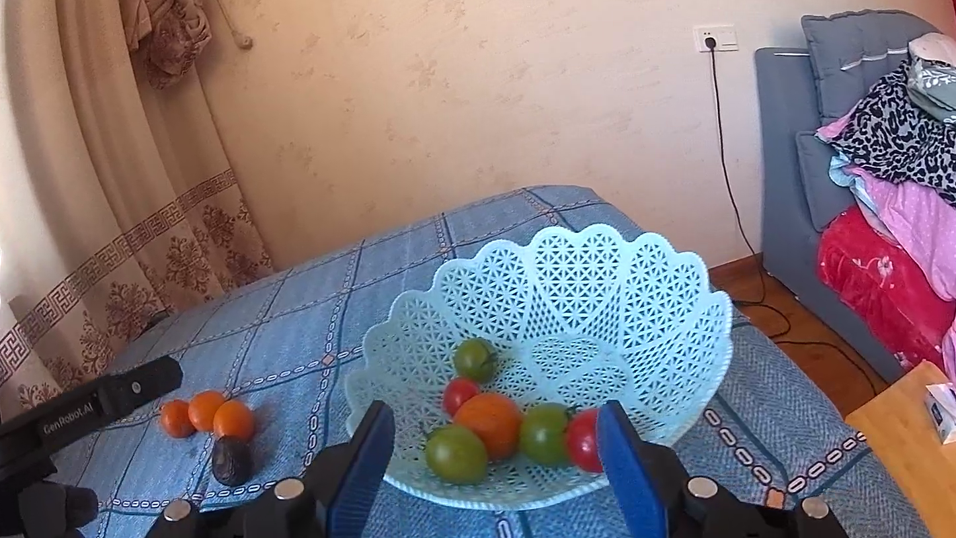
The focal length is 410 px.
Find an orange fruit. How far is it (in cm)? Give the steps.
Location: (490, 415)
Endpoints: (470, 398), (516, 446)
Span in the image = √((516 − 470)² + (446 − 398)²) = 66 px
Real span ≈ 3.5 cm
Depth = focal length × real span / span in the image = 410 × 3.5 / 66 = 21.7 cm
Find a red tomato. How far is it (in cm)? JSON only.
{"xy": [582, 447], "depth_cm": 16.4}
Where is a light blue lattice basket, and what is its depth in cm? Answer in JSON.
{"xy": [590, 316], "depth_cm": 27.8}
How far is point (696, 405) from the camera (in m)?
0.15
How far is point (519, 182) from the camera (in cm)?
114.0
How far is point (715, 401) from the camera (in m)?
0.20
